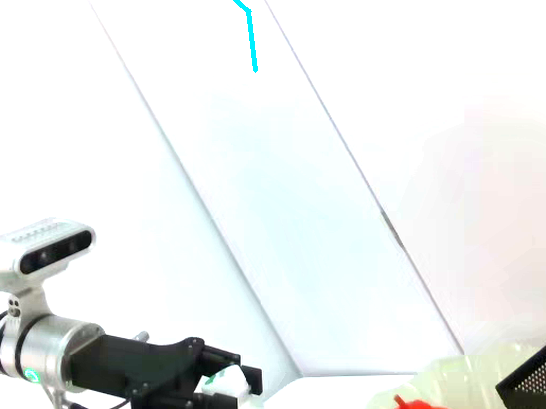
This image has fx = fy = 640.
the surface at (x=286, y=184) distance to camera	844 millimeters
